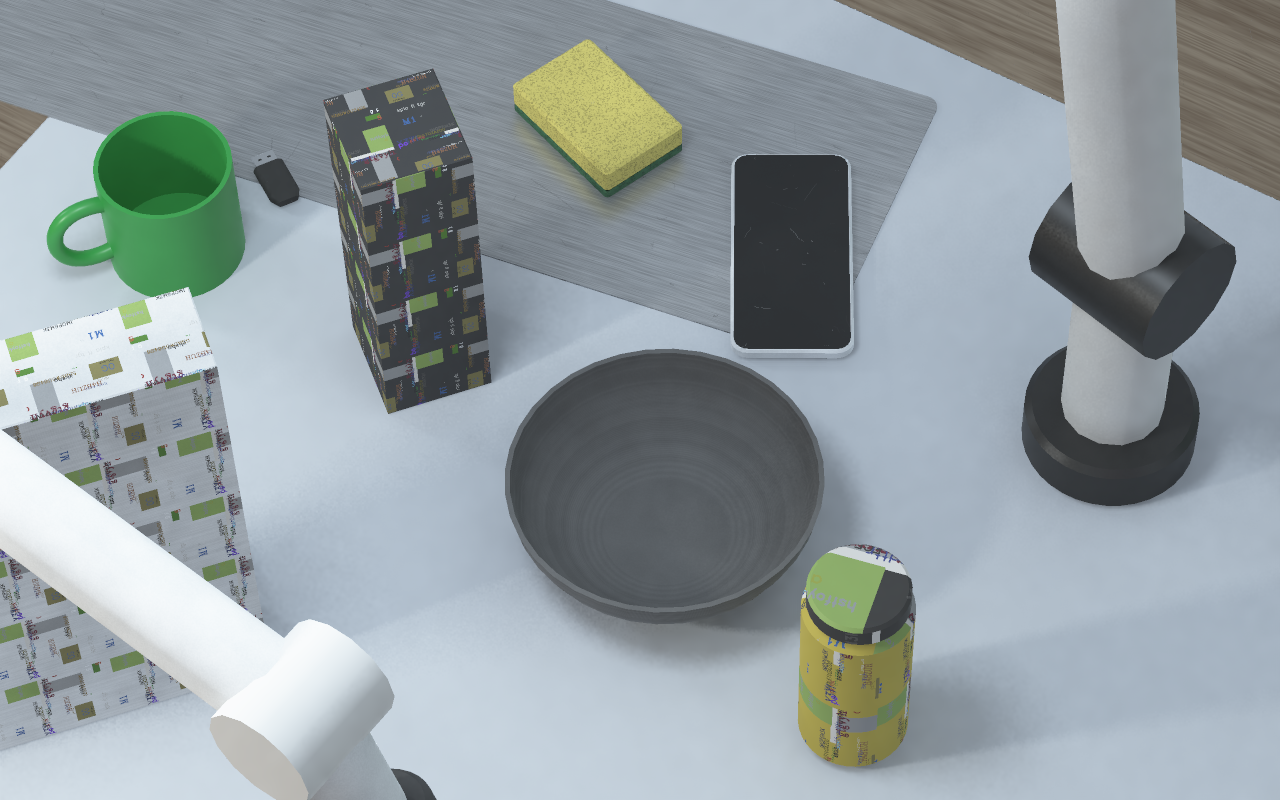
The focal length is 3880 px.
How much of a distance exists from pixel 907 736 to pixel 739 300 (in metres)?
0.31

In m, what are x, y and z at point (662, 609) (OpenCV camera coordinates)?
(0.012, 0.116, 2.138)

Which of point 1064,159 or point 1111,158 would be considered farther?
point 1064,159

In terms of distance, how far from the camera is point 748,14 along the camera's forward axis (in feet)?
8.10

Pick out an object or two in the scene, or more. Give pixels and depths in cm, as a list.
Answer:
- box [410, 239]: 217.0 cm
- bowl [664, 485]: 225.4 cm

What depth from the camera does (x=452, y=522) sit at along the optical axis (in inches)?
88.44

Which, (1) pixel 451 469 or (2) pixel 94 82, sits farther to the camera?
(2) pixel 94 82

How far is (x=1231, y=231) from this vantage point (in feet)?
7.74

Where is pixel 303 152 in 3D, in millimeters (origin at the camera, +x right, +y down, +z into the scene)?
(-209, -154, 2409)

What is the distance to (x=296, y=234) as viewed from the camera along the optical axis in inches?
93.41

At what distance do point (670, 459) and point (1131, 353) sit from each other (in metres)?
0.28

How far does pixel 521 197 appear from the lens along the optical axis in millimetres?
2385

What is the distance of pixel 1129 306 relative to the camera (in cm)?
209.5

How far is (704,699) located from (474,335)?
260 millimetres

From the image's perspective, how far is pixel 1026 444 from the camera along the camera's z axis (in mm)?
2256

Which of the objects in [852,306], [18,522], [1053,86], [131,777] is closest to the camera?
[18,522]

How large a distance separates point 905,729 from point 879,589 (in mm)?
130

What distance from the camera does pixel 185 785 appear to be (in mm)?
2147
